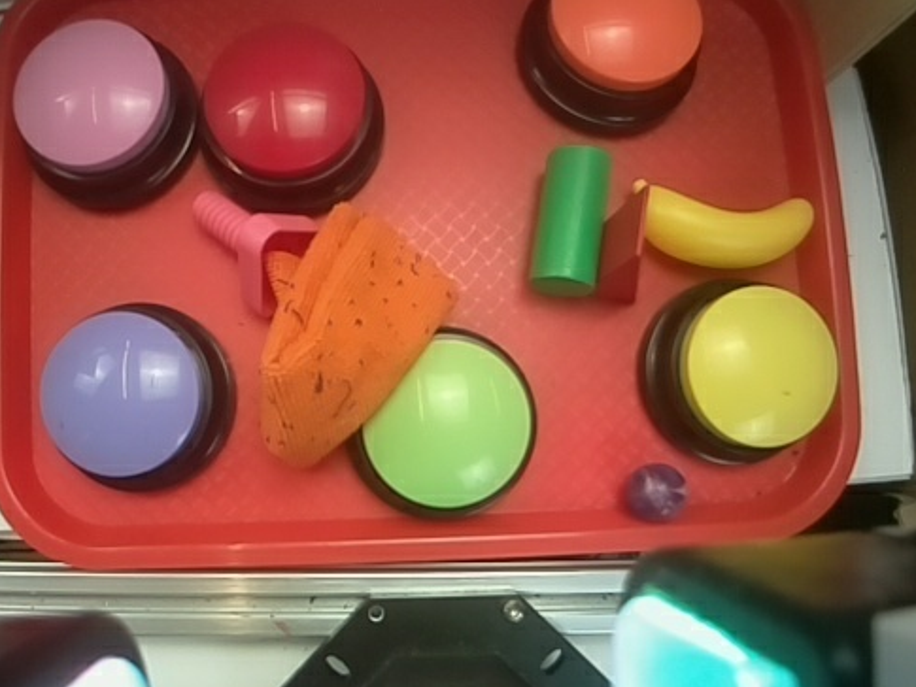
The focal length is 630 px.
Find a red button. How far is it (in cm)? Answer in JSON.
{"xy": [289, 104], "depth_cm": 26.2}
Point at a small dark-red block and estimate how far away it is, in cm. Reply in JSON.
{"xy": [627, 248], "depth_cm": 25.9}
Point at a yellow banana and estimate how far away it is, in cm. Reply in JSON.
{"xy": [729, 229], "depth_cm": 27.7}
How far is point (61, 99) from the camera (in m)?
0.26
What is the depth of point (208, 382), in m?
0.27
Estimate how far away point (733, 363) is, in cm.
26.2
